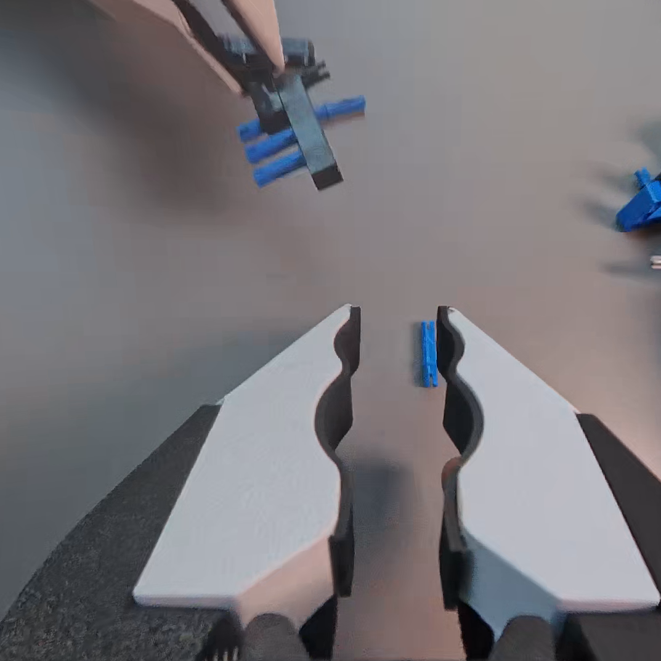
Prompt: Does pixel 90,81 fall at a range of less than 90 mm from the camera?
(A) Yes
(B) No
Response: B

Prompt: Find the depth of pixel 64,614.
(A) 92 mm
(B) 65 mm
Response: B

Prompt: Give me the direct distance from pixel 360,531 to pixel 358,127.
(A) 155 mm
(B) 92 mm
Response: A

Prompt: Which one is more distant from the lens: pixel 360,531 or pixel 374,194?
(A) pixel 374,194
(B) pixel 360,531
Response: A

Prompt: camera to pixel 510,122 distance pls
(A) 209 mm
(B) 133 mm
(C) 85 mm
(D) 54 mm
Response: A

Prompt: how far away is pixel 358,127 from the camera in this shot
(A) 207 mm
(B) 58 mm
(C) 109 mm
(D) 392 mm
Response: A

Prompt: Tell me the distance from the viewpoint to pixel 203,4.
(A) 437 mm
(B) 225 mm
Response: B

